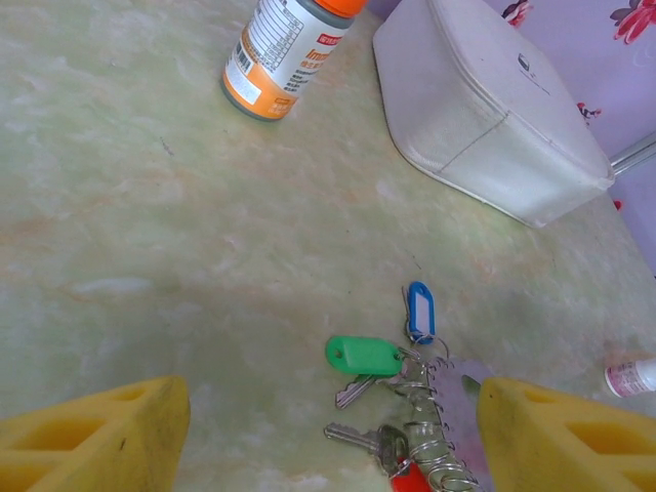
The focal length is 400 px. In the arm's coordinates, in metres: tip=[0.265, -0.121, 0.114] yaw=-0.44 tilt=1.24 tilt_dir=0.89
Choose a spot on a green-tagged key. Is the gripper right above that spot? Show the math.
Green-tagged key: at (350, 354)
Where the gripper would land: (189, 442)
Gap right in the image: about 0.074 m
Gap up in the image: about 0.052 m
Image right, in the arm's axes = (cos(yaw), sin(yaw)) = (cos(-0.44), sin(-0.44)) = (0.905, -0.426)
Image up, in the arm's axes = (-sin(yaw), cos(yaw)) = (0.426, 0.905)
Move = gap right * image right + gap up * image up = 0.074 * (0.905, -0.426) + 0.052 * (0.426, 0.905) = (0.089, 0.016) m
New position = tip + move = (0.265, -0.121) + (0.089, 0.016) = (0.354, -0.105) m
Length of the move = sqrt(0.089^2 + 0.016^2) = 0.090 m
Lined up (within 0.02 m)? 0.090 >= 0.02, so no
